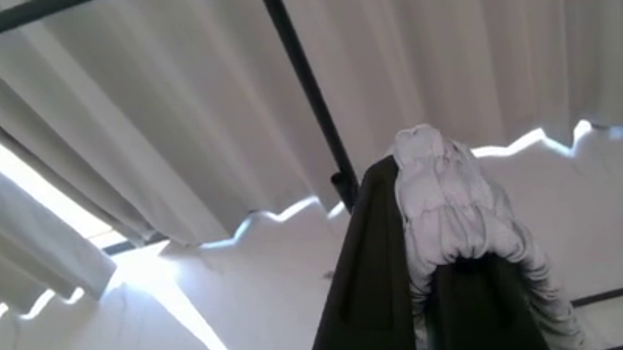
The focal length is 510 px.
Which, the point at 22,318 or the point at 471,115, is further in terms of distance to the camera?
the point at 22,318

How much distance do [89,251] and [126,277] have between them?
163mm

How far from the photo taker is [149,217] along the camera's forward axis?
186.1 cm

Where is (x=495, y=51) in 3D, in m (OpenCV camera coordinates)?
(0.545, -0.363, 1.442)

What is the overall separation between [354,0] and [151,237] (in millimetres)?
1183

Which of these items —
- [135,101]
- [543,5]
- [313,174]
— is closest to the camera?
[543,5]

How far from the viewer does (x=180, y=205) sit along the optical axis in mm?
1803

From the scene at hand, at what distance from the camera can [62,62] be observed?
1410 mm

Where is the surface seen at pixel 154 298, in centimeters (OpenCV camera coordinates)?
(-55.0, 44.1, 184.6)

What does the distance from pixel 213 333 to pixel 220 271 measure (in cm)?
23.6

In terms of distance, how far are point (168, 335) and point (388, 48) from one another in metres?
1.164

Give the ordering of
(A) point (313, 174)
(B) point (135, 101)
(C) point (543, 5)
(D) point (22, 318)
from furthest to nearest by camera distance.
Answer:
(D) point (22, 318) > (A) point (313, 174) > (B) point (135, 101) > (C) point (543, 5)

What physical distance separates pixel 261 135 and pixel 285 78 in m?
0.237

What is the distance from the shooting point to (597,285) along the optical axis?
49.93 inches

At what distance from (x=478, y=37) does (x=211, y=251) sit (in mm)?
1184

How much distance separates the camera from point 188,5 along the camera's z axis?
4.409 ft

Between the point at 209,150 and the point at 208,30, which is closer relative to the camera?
the point at 208,30

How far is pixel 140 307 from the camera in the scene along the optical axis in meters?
1.843

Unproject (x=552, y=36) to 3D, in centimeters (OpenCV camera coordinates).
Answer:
(68.5, -39.3, 136.7)

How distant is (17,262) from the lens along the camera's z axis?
185.1cm

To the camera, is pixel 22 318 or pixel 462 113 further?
pixel 22 318

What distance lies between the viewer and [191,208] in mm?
1807

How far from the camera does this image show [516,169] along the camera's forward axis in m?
1.622
